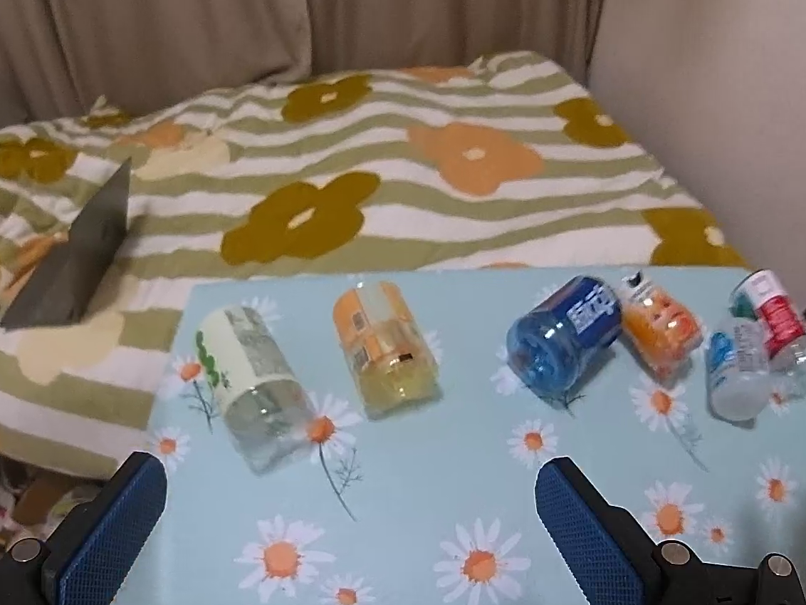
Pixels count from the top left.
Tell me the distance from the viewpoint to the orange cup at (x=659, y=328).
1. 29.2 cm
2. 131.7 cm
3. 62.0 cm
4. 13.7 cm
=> 1
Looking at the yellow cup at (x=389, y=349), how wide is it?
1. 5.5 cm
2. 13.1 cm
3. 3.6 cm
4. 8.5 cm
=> 1
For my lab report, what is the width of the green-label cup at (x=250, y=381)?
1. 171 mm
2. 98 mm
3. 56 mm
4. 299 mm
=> 3
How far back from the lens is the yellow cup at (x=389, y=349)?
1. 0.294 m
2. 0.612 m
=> 1
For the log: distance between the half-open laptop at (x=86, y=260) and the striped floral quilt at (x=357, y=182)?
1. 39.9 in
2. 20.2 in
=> 2
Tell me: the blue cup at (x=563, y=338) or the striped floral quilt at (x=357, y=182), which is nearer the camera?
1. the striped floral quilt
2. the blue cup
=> 2
